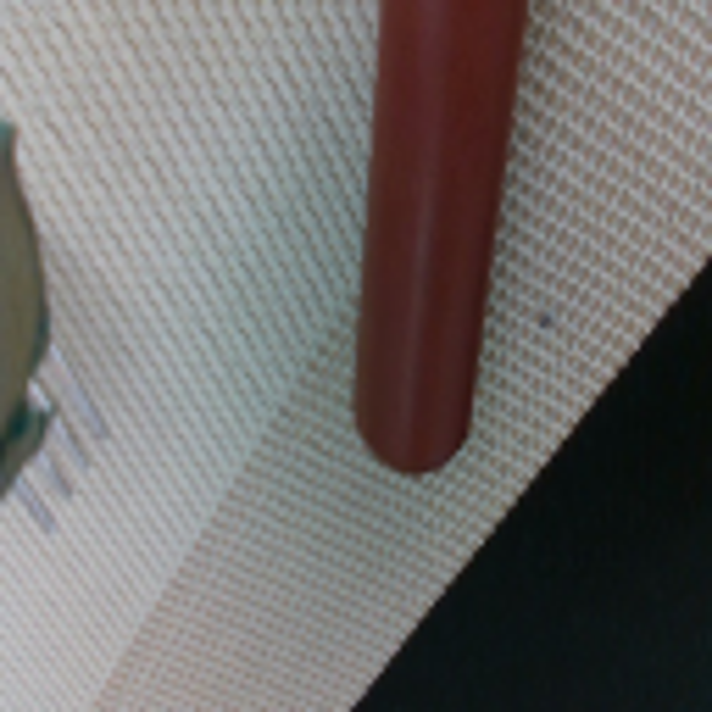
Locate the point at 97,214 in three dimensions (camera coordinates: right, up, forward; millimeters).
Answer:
(-41, 18, 109)

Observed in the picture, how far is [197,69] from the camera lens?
0.102 metres

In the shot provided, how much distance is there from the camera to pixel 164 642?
0.444 feet

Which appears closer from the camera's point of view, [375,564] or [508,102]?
[508,102]

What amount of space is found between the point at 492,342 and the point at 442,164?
3.3 centimetres

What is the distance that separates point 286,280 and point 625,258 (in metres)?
0.054

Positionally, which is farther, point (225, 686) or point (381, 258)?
point (225, 686)

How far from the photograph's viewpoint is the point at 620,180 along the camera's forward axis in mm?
104

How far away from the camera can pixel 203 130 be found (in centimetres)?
10.4

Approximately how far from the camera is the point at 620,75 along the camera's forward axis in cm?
10.0

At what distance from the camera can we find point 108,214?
109 millimetres

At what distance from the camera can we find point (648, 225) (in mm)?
106

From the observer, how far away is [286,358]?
0.382 ft

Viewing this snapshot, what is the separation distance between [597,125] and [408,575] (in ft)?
0.223

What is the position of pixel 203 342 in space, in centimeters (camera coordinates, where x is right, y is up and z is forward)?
(-2.6, 0.3, 11.6)

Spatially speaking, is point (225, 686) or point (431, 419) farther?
point (225, 686)

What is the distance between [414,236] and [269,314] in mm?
33

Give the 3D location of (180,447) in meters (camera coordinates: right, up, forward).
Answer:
(-0.031, -0.012, 0.123)

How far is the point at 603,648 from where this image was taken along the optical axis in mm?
132

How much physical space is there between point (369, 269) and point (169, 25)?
40mm
